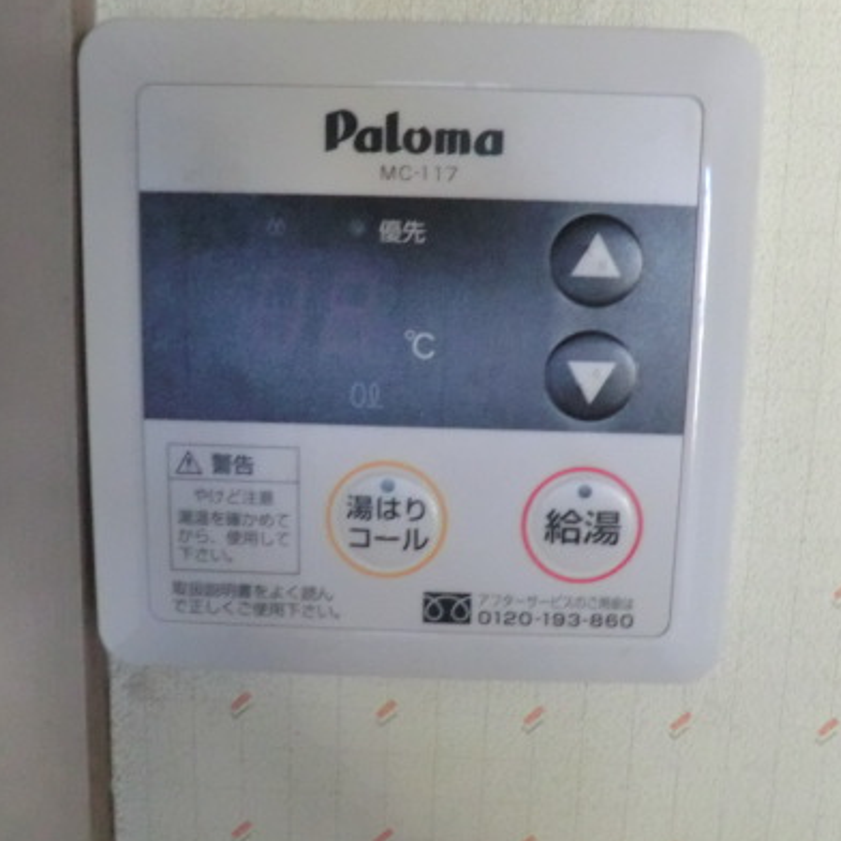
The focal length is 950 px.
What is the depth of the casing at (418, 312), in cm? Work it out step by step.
Edges: (85, 349), (744, 349)
Real size ≈ 11.8 cm
Apparent size = 744 - 85 = 659 px
Depth = focal length × real size / apparent size = 950 × 11.8 / 659 = 17.0 cm
